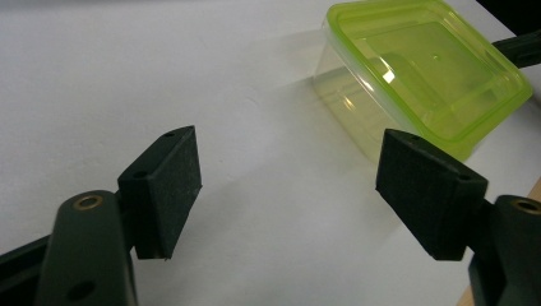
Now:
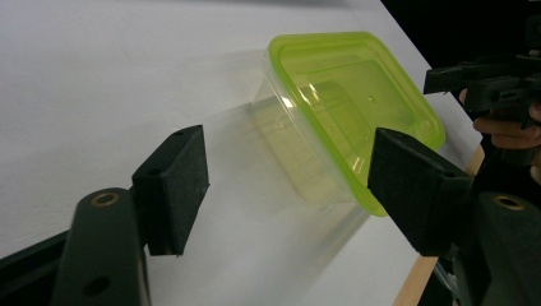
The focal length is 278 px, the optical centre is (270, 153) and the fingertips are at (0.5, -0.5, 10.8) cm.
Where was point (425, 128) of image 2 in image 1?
[504, 83]
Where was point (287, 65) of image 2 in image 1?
[347, 31]
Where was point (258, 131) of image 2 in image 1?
[321, 101]
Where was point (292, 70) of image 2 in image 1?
[352, 36]
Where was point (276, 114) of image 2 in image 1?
[338, 85]
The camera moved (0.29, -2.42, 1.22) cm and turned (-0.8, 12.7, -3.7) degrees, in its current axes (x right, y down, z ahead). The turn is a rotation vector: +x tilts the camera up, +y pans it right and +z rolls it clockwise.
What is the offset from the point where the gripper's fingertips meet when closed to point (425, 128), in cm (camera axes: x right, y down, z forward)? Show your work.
Same point in image 1: (504, 83)
Lens distortion: small
Corrected for the turn = (504, 83) rotated by (0.8, -12.7, 3.7) degrees = (418, 100)
Disparity in y = 100 - 128 = -28 px
Pixels from centre = 100 - 153 = -53 px
Depth = (focal length · move down - pixels from centre · move ahead) / disparity = (278 · (-2.42) - (-53) · 1.22) / (-28) = (-672.76 - (-64.66)) / (-28) = -608.1 / (-28) = 21.7 cm
Right of the camera = (x - centre x) · depth / focal length = (425 - 270) · 21.7 / 278 = 12.1 cm
Down from the camera = (y - centre y) · depth / focal length = (128 - 153) · 21.7 / 278 = -2.0 cm
Offset = (right, down, depth) - fingertips = (12.1, -2.0, 21.7) - (0.5, -0.5, 10.8) = (11.6, -1.5, 10.9) cm
Between the fingers? no
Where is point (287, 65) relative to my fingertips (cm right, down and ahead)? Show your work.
Same point in image 1: (347, 31)
Lens distortion: small
Corrected for the turn = (347, 31) rotated by (0.8, -12.7, 3.7) degrees = (291, 34)
Disparity in y = 34 - 65 = -31 px
Pixels from centre = 34 - 153 = -119 px
Depth = (focal length · move down - pixels from centre · move ahead) / disparity = (278 · (-2.42) - (-119) · 1.22) / (-31) = (-672.76 - (-145.18)) / (-31) = -527.58 / (-31) = 17.0 cm
Right of the camera = (x - centre x) · depth / focal length = (287 - 270) · 17.0 / 278 = 1.0 cm
Down from the camera = (y - centre y) · depth / focal length = (65 - 153) · 17.0 / 278 = -5.4 cm
Offset = (right, down, depth) - fingertips = (1.0, -5.4, 17.0) - (0.5, -0.5, 10.8) = (0.5, -4.9, 6.2) cm
Between the fingers? no
